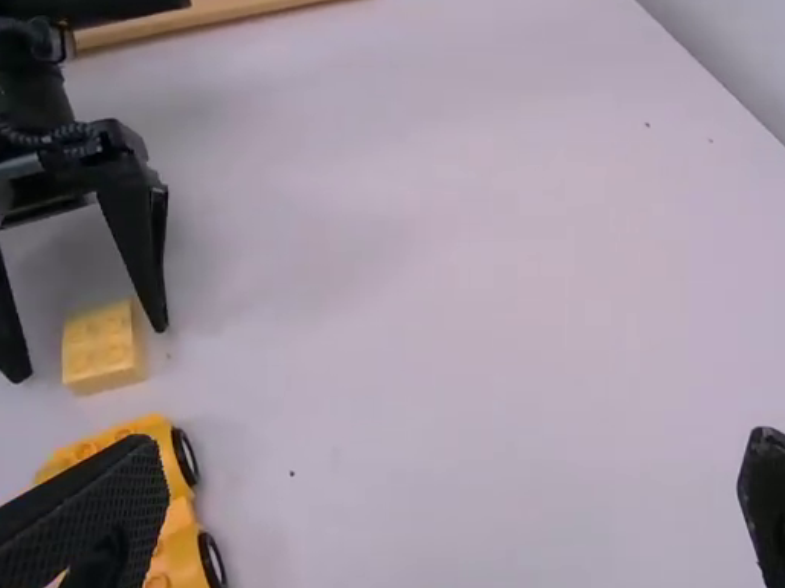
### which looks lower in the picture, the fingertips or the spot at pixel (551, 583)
the spot at pixel (551, 583)

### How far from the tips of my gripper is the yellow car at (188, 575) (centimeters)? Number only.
19.7

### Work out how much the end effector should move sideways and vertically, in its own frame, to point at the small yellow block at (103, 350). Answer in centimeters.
16.5 left and 9.5 down

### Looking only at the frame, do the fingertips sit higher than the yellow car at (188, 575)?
yes

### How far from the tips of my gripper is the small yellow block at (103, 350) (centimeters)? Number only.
24.9

